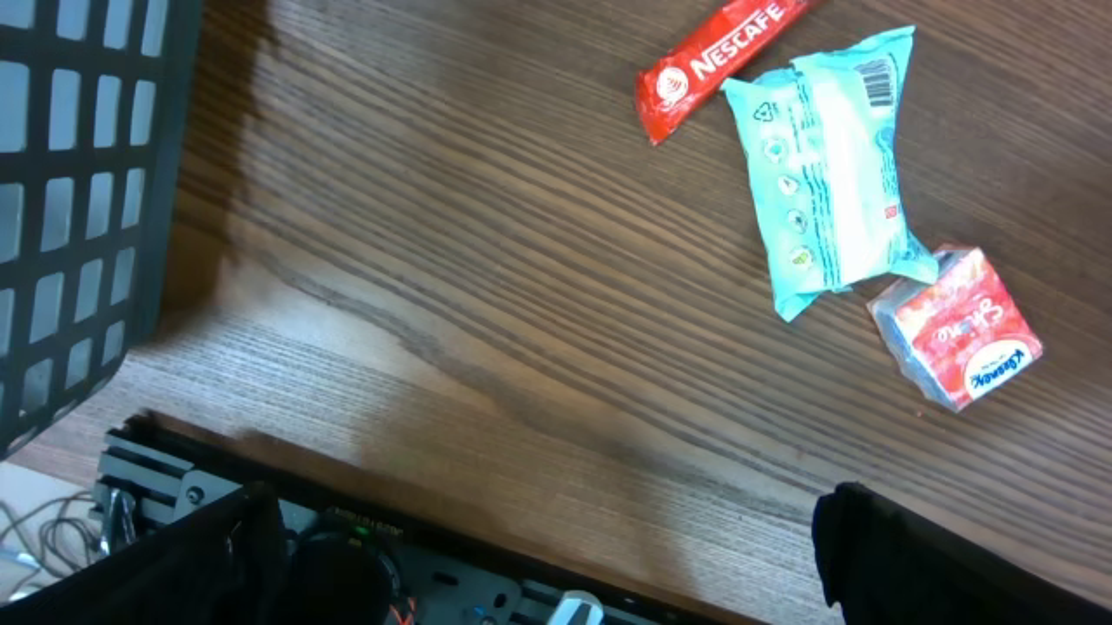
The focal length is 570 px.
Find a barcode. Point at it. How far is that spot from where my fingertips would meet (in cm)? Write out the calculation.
Where the fingertips would meet: pixel (552, 512), depth ≈ 9.5 cm
Barcode: pixel (874, 70), depth ≈ 24.5 cm
Ahead = object depth − fingertip depth = 24.5 − 9.5 = 15.0 cm
Right of the fingertips ≈ 14.0 cm
Down from the fingertips ≈ -14.0 cm
Distance = √(ahead² + right² + down²) = √(15.0² + 14.0² + (-14.0)²) = 24.8 cm
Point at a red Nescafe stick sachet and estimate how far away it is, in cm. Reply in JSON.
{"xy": [666, 105], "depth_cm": 27.2}
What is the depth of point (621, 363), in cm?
31.9
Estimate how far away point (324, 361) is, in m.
0.320
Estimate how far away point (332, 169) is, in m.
0.291
